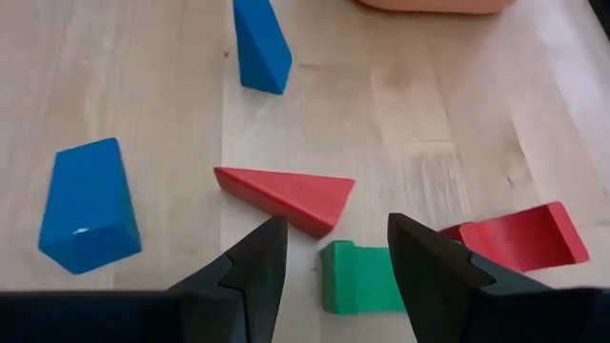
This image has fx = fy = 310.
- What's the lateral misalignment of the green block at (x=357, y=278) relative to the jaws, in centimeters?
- Roughly 1.3 centimeters to the right.
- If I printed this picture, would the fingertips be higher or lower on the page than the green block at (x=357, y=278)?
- In the picture, the fingertips appear higher than the green block at (x=357, y=278).
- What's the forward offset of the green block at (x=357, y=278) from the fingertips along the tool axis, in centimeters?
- 1.7 centimeters ahead.
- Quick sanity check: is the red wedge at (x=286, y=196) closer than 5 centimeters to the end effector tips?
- yep
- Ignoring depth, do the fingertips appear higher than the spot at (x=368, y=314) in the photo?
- Yep.
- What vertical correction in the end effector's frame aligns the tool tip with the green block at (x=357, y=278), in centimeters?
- Shift 3.7 centimeters down.
